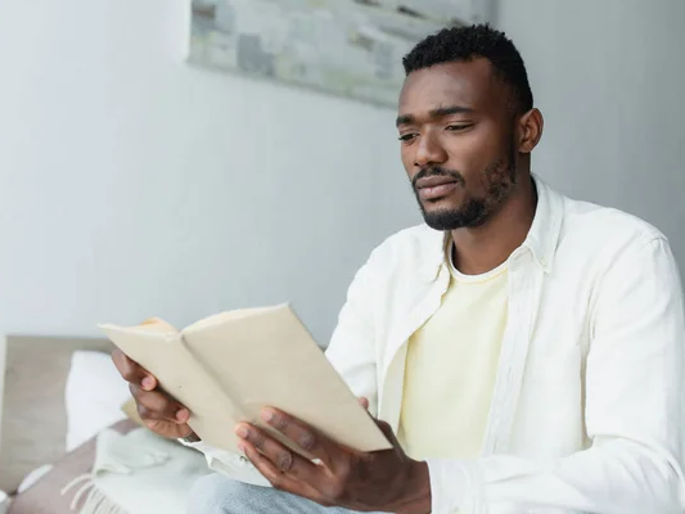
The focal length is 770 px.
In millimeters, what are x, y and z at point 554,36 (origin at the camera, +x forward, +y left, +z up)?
(2826, -777, 807)

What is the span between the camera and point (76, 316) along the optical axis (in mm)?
1778

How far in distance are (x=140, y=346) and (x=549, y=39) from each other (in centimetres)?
240

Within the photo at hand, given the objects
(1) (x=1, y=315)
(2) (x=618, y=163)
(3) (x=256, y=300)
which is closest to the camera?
(1) (x=1, y=315)

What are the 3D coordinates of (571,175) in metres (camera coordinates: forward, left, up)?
(2.87, -0.85, 0.30)

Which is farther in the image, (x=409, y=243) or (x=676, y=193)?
(x=676, y=193)

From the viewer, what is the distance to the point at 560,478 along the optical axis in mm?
883

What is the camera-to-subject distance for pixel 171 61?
191cm

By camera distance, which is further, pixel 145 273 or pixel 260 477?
pixel 145 273

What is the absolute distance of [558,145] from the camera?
2.83m

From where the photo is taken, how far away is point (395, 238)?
140cm

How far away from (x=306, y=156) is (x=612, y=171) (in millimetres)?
1500

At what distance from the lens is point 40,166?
5.70ft

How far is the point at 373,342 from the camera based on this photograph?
1334 mm

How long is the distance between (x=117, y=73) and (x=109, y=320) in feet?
1.91

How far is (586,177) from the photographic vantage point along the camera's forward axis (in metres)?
2.94

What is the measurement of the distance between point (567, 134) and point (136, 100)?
1.67m

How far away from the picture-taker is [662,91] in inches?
131

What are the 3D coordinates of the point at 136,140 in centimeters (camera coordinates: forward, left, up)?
(186, 49, 28)

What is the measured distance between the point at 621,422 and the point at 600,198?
2.25 metres

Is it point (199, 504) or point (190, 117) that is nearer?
point (199, 504)

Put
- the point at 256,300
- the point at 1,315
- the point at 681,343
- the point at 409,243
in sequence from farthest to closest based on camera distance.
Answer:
the point at 256,300
the point at 1,315
the point at 409,243
the point at 681,343

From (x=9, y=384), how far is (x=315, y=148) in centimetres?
99
